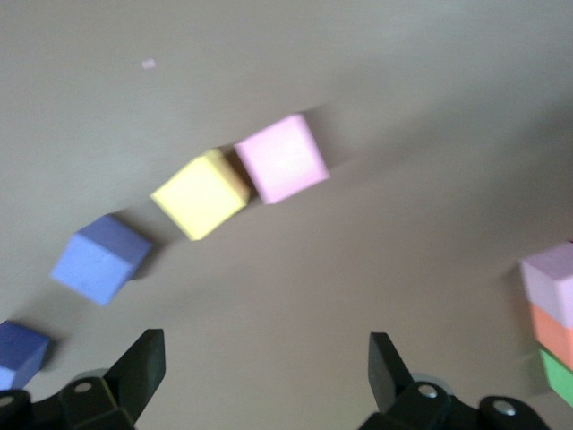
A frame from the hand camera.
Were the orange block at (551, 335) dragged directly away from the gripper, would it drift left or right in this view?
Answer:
right
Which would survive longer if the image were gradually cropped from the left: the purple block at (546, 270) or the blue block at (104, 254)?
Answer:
the purple block
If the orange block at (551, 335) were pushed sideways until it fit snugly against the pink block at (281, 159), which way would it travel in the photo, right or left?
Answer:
left
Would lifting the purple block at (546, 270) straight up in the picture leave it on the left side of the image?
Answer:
no
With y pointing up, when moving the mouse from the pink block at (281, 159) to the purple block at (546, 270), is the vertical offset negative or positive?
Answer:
negative
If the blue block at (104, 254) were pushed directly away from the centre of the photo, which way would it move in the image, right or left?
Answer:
left
